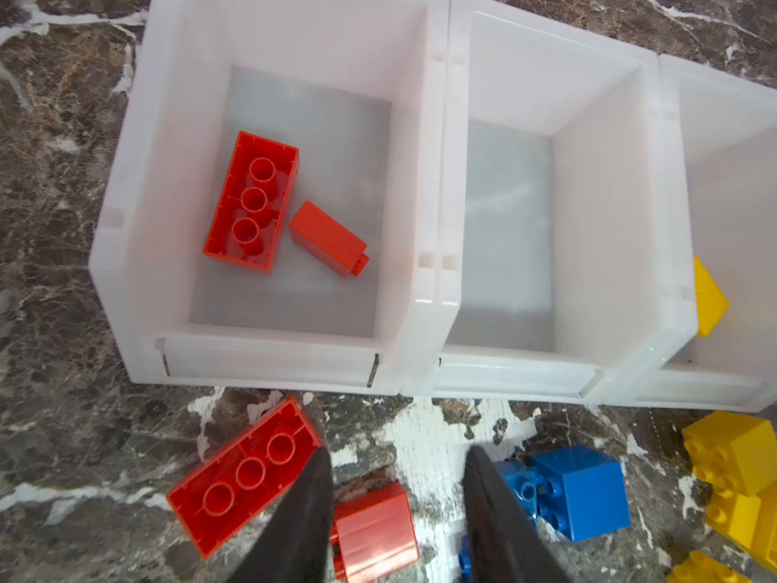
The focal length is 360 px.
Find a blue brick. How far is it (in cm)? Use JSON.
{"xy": [583, 501], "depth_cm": 19.6}
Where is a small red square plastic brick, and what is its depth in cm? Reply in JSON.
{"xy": [236, 483], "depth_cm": 17.0}
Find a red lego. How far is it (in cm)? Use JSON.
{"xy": [244, 235], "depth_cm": 19.1}
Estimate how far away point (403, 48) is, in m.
0.195
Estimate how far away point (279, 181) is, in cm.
20.1
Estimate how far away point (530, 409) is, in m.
0.231
